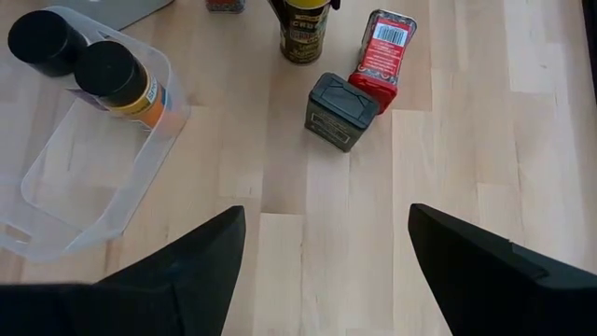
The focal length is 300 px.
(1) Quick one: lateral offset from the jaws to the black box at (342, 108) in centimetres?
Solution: 2.8 to the right
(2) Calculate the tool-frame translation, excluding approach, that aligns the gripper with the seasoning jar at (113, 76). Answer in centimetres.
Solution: 14.8 to the left; 4.1 up
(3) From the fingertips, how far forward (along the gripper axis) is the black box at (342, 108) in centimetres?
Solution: 16.4
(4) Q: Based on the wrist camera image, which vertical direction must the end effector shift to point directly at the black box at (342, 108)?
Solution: up
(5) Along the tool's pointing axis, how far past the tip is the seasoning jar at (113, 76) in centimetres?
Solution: 13.8
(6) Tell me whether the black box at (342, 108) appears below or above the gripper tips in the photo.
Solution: above
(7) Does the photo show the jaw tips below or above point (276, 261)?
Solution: above
